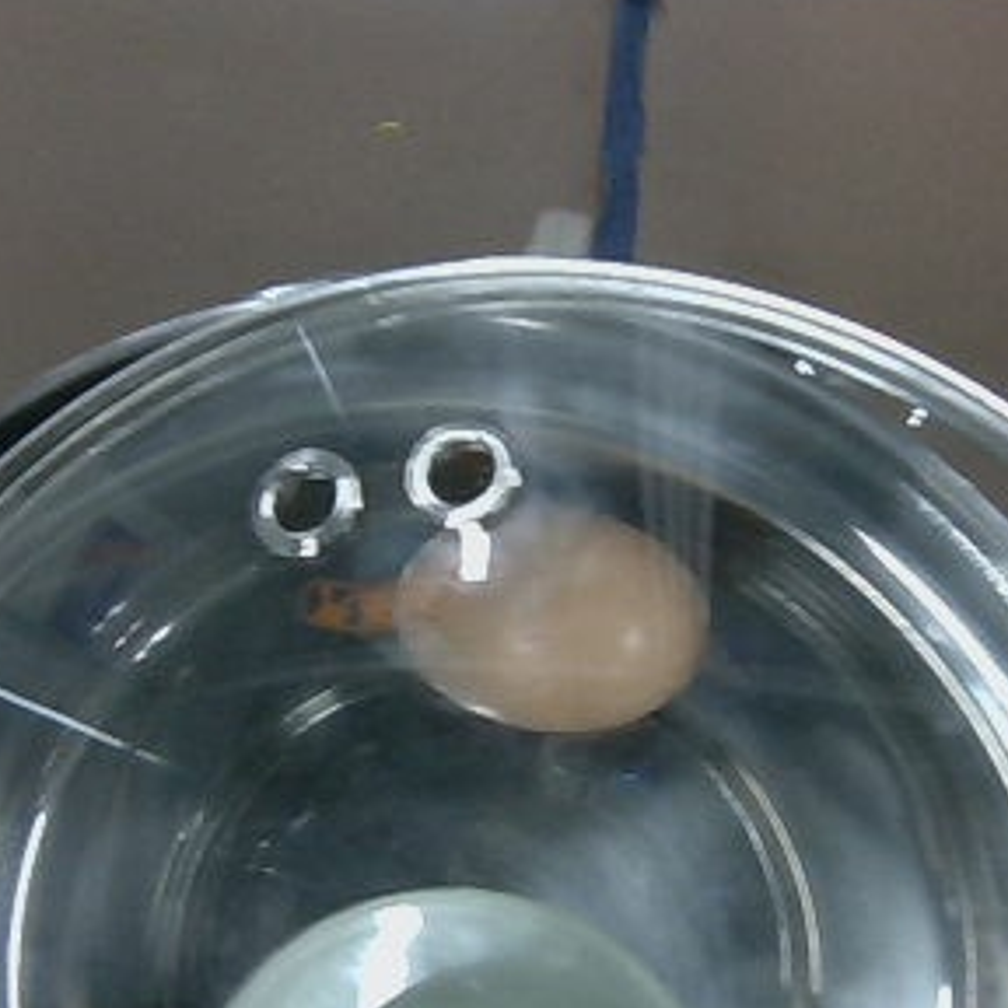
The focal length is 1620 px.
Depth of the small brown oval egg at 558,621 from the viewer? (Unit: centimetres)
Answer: About 29.4 cm
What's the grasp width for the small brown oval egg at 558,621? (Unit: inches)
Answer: About 2.3 in
